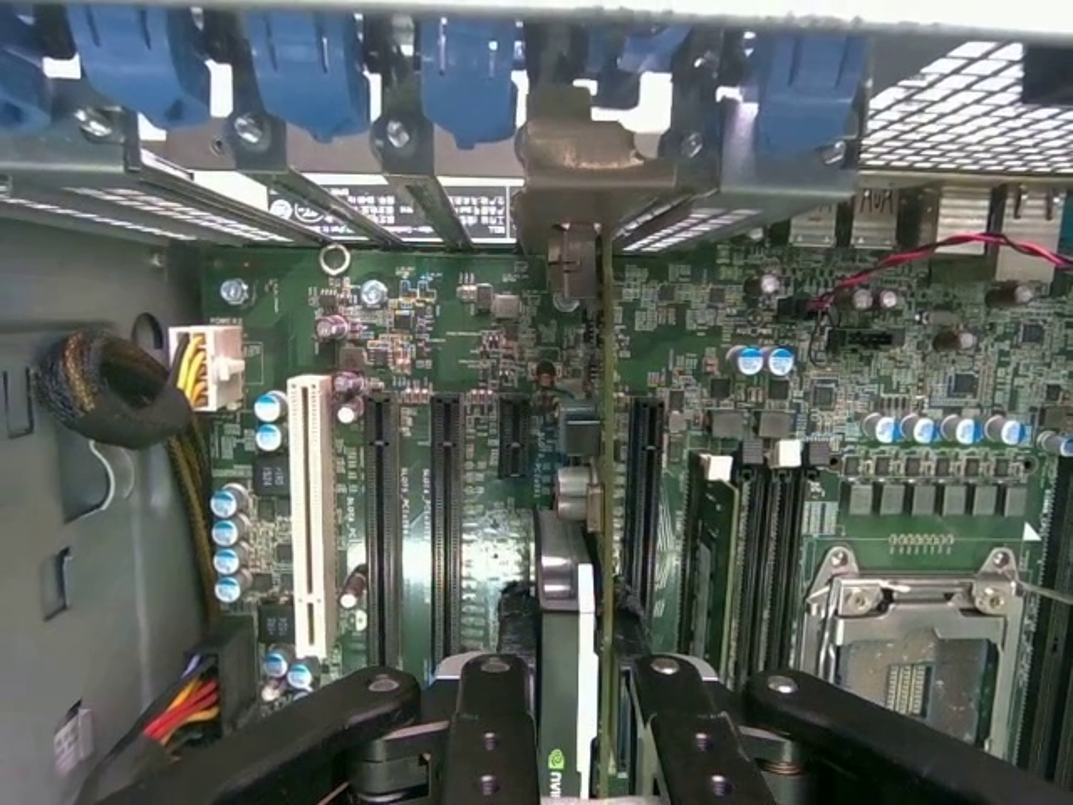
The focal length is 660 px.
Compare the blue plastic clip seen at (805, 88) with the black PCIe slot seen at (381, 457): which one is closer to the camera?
the blue plastic clip
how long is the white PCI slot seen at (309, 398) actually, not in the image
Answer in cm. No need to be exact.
9 cm
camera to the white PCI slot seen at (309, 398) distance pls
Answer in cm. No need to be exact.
19 cm
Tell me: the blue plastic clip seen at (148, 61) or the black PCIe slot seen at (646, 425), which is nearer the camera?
the blue plastic clip
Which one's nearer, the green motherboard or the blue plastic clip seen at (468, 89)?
the blue plastic clip
